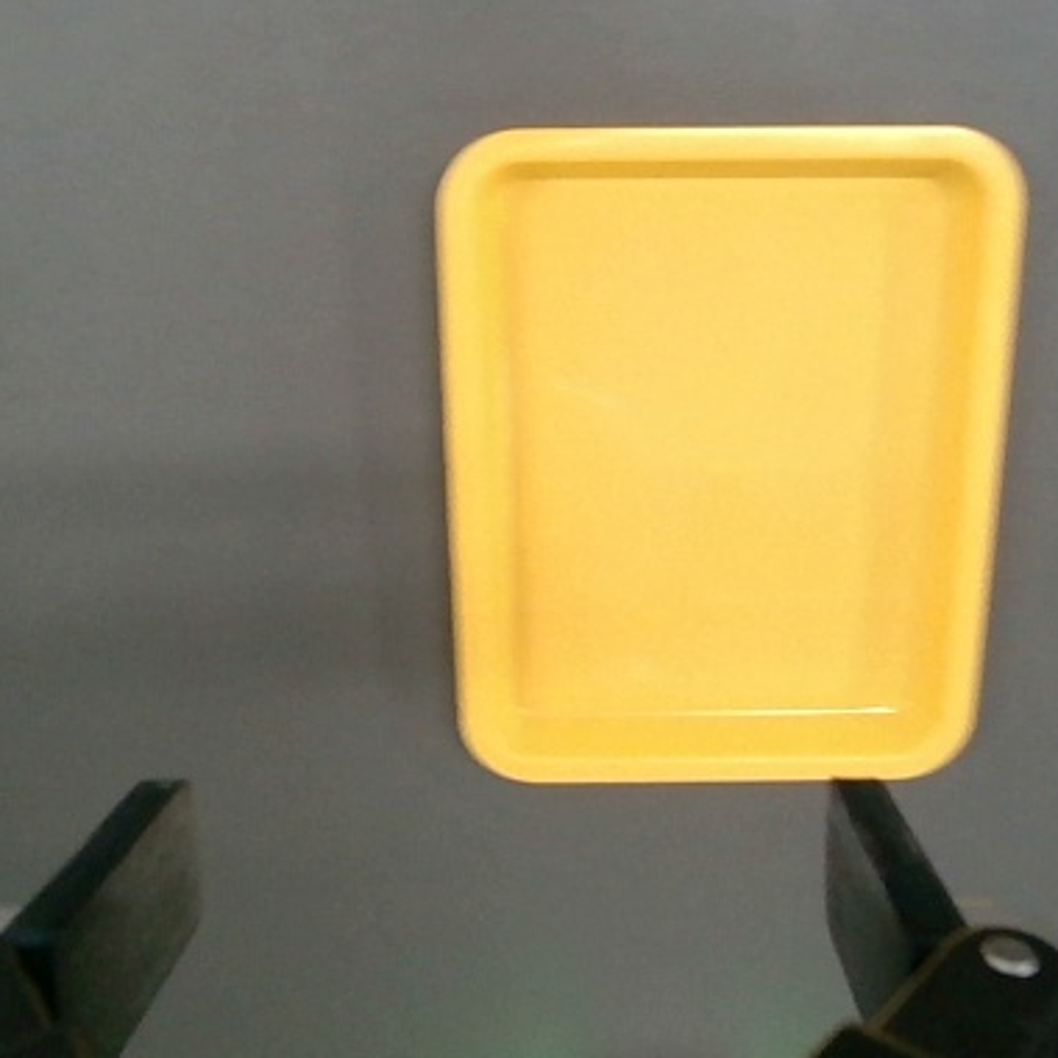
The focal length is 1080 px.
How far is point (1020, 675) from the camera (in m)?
0.580
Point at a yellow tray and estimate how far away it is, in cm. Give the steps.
Location: (730, 338)
Opposite edges: (730, 129), (730, 778)
Span in pixels = 778 − 129 = 649 px
Real span ≈ 33.2 cm
Distance = focal length × real span / span in pixels = 1080 × 33.2 / 649 = 55.2 cm
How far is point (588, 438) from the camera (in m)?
0.545
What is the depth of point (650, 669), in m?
0.581
